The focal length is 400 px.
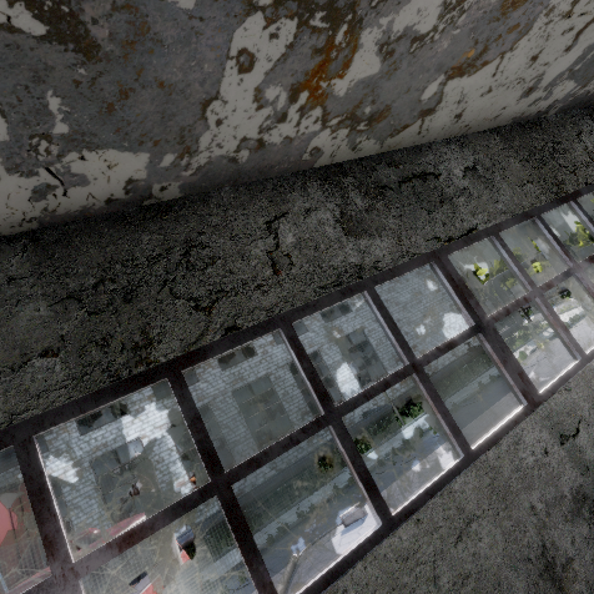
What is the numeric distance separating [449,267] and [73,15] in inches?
203

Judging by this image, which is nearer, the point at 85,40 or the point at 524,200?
the point at 85,40

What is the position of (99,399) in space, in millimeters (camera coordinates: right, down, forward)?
(-1810, 934, 3725)

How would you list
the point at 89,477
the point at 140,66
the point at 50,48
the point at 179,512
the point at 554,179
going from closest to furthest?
1. the point at 50,48
2. the point at 140,66
3. the point at 179,512
4. the point at 554,179
5. the point at 89,477

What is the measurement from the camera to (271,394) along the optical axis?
46.0 m

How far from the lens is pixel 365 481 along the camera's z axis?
4.21m

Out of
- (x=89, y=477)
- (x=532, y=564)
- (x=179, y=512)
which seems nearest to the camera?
(x=179, y=512)

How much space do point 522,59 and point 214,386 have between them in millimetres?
25204

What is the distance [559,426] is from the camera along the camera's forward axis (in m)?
5.26

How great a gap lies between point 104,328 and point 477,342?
1466 inches

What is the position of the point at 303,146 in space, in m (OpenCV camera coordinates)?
(0.09, -1.96, 5.09)

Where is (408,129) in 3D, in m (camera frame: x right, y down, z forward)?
(1.73, -2.60, 6.04)

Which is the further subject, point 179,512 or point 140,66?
point 179,512

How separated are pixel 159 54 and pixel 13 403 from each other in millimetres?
3122

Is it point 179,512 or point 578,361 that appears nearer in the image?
point 179,512

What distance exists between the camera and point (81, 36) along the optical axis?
2.62 m

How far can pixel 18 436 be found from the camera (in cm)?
343

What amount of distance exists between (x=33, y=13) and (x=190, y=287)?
2623 millimetres

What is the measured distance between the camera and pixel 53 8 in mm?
2395

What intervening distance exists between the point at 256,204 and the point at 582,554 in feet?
18.3

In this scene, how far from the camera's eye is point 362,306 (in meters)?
33.8

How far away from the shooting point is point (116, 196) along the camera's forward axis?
4.24 m

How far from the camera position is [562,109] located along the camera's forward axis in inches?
341
